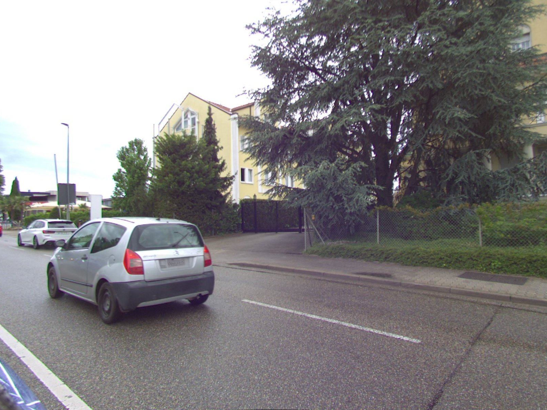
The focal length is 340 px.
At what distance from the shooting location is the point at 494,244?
376 inches

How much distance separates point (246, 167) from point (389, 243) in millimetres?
25536

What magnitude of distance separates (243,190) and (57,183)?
1695 centimetres

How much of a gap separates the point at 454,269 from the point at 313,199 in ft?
19.8

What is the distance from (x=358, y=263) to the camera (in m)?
10.2

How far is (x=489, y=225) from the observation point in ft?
30.6

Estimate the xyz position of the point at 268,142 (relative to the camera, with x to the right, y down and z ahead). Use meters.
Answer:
(-0.22, -2.44, 13.73)

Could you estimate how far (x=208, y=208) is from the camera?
65.9 feet

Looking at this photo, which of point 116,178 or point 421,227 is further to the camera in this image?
point 116,178

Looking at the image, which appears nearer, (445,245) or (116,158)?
(445,245)

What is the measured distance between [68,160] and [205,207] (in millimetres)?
15728

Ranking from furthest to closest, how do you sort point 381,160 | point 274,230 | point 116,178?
point 116,178 > point 274,230 > point 381,160

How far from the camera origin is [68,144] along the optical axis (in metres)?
27.8

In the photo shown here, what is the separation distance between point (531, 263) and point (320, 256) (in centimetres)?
569

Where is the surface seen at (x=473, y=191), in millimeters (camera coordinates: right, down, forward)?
(6991, -469, 11858)

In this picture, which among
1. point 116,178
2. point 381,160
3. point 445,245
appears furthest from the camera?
point 116,178

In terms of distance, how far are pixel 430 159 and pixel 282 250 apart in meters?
7.89

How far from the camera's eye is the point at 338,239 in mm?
13493

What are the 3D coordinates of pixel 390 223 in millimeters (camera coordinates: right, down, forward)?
(5213, 817, 15130)

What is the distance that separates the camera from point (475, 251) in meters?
8.58

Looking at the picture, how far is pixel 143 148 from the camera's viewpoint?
149 feet

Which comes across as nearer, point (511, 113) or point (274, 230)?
point (511, 113)

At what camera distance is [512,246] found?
9168 mm
